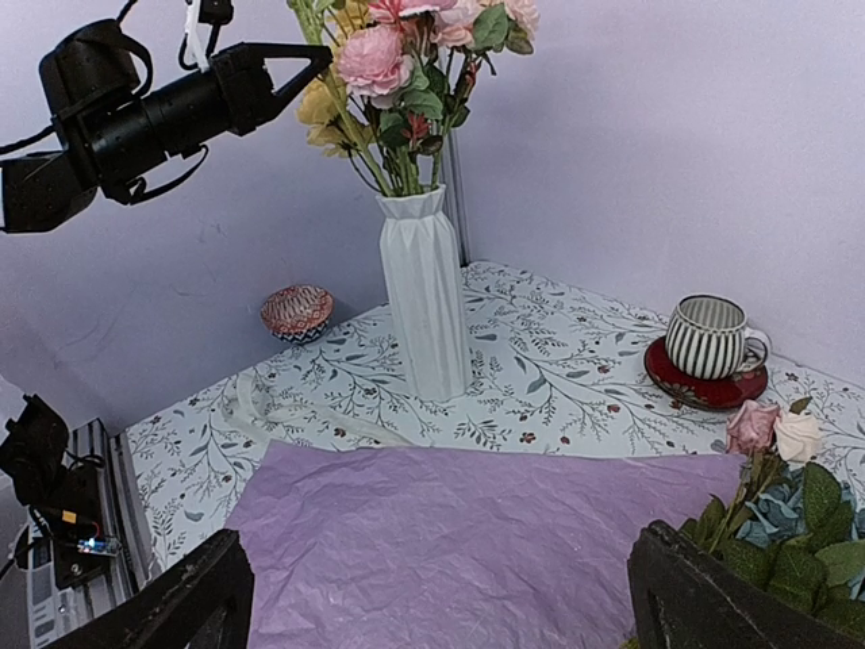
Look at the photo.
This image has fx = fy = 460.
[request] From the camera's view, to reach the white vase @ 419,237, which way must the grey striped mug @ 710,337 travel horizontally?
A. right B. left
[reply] B
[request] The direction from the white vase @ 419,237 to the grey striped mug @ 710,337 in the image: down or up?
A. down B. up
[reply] A
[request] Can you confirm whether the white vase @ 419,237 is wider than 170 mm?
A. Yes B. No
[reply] B
